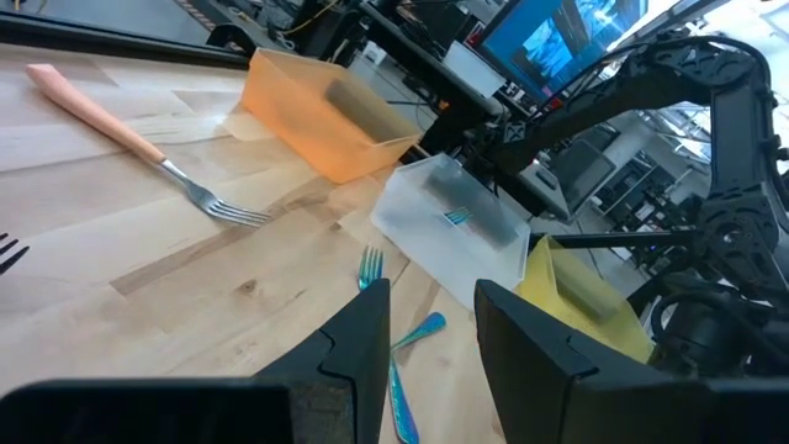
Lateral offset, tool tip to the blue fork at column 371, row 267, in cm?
left by 3.7 centimetres
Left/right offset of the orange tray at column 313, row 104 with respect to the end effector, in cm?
left by 10.8 centimetres
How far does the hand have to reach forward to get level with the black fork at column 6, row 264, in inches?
approximately 2.6 inches
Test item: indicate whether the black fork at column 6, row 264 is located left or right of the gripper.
left
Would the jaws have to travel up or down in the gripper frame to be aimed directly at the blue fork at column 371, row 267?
down
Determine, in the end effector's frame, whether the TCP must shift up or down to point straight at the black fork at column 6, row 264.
down
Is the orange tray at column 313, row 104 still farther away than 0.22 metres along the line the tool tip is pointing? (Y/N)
Y
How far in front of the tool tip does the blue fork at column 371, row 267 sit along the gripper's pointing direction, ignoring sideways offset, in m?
approximately 0.259 metres
